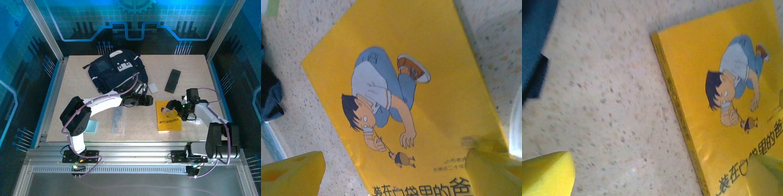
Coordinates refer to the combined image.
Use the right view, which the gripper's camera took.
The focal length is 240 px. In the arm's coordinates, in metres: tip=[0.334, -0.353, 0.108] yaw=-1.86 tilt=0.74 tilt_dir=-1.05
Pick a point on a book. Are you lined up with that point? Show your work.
Book: at (729, 110)
Where the gripper would land if it went straight down: (593, 130)
Offset right in the picture ≈ 0.124 m
Offset up in the picture ≈ 0.010 m
Picture right, in the arm's axes = (cos(yaw), sin(yaw)) = (cos(-1.86), sin(-1.86)) = (-0.285, -0.958)
Picture up, in the arm's axes = (-sin(yaw), cos(yaw)) = (0.958, -0.285)
Move = offset right × picture right + offset up × picture up = 0.124 × (-0.285, -0.958) + 0.010 × (0.958, -0.285) = (-0.026, -0.122) m
New position = tip + move = (0.334, -0.353) + (-0.026, -0.122) = (0.308, -0.475) m
Length of the move = √((-0.026)² + (-0.122)²) = 0.125 m
Lined up (within 0.02 m)? 0.125 ≥ 0.02, so no
